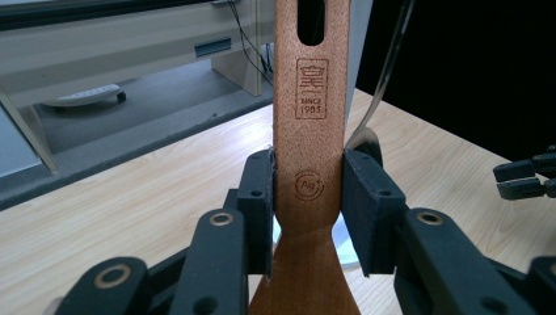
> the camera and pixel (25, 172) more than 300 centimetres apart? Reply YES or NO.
NO.
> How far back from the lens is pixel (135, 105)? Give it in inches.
It's roughly 67.1 inches from the lens.
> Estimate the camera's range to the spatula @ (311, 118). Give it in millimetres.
I'd say 96 millimetres.
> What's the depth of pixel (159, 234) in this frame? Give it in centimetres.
37.6 centimetres.
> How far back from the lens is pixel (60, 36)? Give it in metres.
Somewhere near 1.075 metres.
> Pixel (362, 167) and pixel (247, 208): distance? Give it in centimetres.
Approximately 4.0 centimetres.
